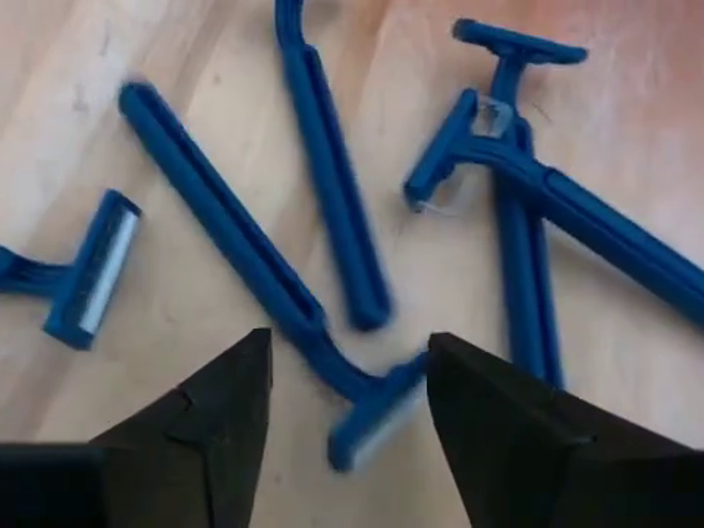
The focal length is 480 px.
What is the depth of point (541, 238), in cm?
12.9
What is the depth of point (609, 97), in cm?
15.6
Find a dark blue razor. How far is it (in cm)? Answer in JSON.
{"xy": [364, 283], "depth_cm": 12.4}
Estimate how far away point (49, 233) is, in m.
0.125
